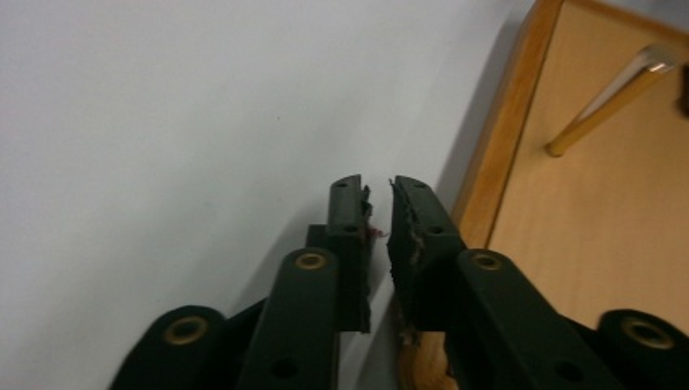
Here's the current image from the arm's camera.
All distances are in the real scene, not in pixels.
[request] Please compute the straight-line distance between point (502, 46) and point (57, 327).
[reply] 20.4 centimeters
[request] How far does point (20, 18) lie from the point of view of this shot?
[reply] 15.4 centimeters
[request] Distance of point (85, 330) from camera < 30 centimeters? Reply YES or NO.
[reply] YES
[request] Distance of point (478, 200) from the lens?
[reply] 10.7 centimeters
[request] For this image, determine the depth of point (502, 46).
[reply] 16.5 centimeters
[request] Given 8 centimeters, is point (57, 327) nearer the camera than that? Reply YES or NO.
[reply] NO
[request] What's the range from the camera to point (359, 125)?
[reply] 14.2 centimeters
